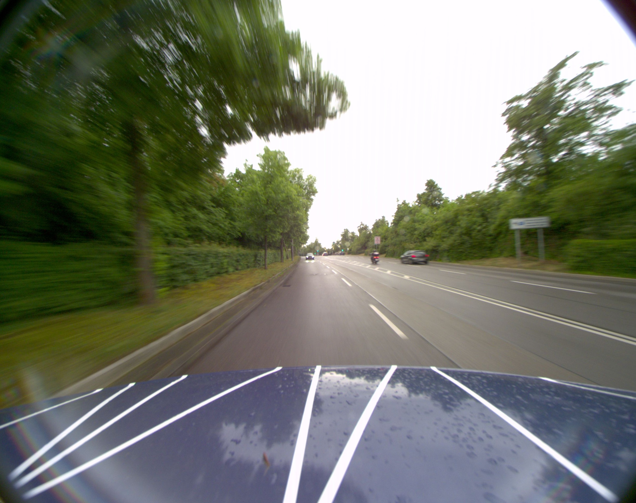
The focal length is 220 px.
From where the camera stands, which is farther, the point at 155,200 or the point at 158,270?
the point at 155,200

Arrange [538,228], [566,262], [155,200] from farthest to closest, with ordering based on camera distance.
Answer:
[538,228], [566,262], [155,200]

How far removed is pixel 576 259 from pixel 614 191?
3250 mm

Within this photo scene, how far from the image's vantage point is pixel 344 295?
865cm

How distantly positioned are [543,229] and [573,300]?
941cm

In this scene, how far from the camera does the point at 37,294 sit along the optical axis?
123 inches

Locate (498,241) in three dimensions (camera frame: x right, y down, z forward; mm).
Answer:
(14368, -973, 17882)

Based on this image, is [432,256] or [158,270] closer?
[158,270]

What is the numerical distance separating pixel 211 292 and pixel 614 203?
1699cm

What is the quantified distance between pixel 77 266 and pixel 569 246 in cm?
2020

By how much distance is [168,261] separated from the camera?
19.2 feet

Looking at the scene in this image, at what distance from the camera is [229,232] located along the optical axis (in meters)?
18.1

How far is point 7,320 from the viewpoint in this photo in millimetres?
2860

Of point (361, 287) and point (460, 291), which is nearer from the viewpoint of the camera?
point (460, 291)

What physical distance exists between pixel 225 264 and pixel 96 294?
571 cm

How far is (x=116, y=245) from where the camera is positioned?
831 cm

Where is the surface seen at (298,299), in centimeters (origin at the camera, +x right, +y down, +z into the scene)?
(-74, 163, 796)

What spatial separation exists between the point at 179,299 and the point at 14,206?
534cm

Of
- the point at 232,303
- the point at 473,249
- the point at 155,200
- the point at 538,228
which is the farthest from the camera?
the point at 473,249

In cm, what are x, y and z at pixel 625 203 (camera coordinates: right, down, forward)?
(1473, -241, 1075)

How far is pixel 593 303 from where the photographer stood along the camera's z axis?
6239mm

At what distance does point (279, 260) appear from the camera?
85.4 ft

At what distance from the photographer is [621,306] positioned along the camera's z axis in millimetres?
5881
